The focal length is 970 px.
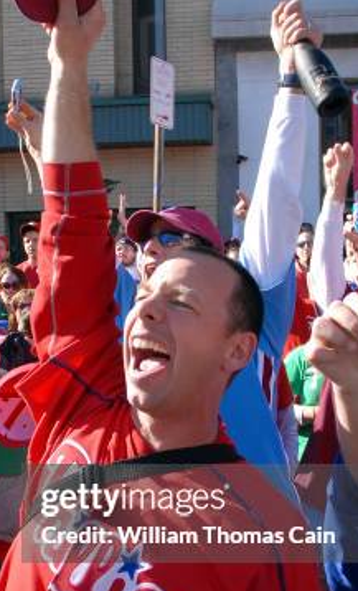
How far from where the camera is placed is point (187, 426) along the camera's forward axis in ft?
5.98

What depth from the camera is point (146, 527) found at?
1.70m

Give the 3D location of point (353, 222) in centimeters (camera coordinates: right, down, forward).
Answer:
(108, -45, 612)

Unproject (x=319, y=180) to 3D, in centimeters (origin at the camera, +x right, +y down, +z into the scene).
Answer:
(207, -169, 1458)

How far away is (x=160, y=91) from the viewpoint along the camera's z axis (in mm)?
6592

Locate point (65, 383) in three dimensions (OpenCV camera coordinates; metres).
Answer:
(-0.24, 0.18, 2.00)

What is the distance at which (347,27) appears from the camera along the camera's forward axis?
1469 cm

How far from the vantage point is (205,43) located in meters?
14.9

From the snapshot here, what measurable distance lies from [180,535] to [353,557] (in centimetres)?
36

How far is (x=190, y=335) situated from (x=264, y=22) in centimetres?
1359

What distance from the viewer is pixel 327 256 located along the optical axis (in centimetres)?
393

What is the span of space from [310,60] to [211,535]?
1179mm

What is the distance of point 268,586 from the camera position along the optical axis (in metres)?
1.66

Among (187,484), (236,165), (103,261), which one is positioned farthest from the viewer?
(236,165)

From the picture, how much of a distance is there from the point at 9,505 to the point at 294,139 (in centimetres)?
188

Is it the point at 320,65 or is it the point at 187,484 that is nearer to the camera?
the point at 187,484

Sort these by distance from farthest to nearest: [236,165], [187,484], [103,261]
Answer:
[236,165]
[103,261]
[187,484]

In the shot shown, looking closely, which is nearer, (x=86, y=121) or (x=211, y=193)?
(x=86, y=121)

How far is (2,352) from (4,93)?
11.4 metres

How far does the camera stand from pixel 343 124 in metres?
15.1

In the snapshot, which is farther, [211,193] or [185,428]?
[211,193]

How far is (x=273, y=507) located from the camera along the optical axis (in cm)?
177

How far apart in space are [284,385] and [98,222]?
2.20 metres
